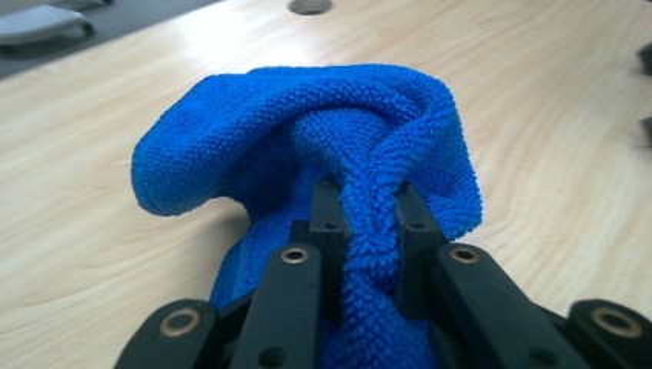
- Give an estimate of the distance between the point at (615, 289) and the point at (635, 169).
A) 9.2 cm
B) 18.0 cm
- A
- How far back from the lens is the blue cloth seen at (323, 131)?
A) 10.9 cm
B) 5.0 cm
- A
- Is the point at (448, 151) further away from the camera than the point at (635, 169)?
A) Yes
B) No
- B
- distance from the point at (369, 285) to the blue cloth seen at (323, 131)?
A) 3.1 cm
B) 5.1 cm
- B
